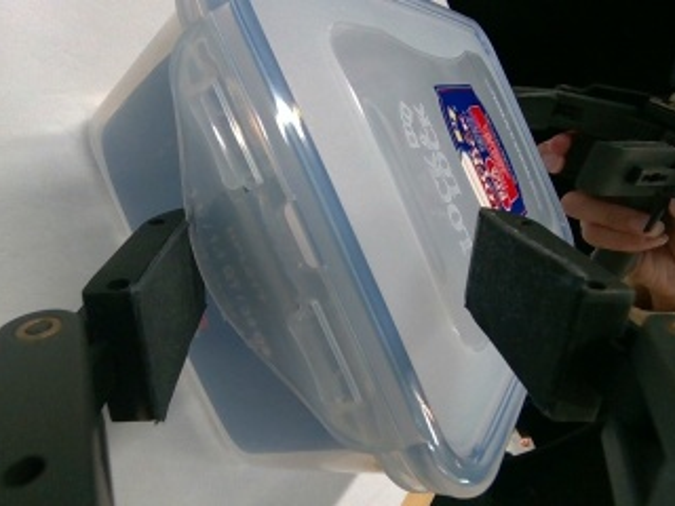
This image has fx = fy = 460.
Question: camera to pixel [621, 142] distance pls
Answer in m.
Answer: It's about 0.207 m away.

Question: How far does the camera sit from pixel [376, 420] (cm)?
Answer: Its depth is about 7.7 cm.

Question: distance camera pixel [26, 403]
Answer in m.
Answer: Close to 0.050 m.

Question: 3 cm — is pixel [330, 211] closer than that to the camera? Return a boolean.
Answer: False

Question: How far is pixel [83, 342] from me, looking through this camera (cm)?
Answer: Looks like 6.1 cm.

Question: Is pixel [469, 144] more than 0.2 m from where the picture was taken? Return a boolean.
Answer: False

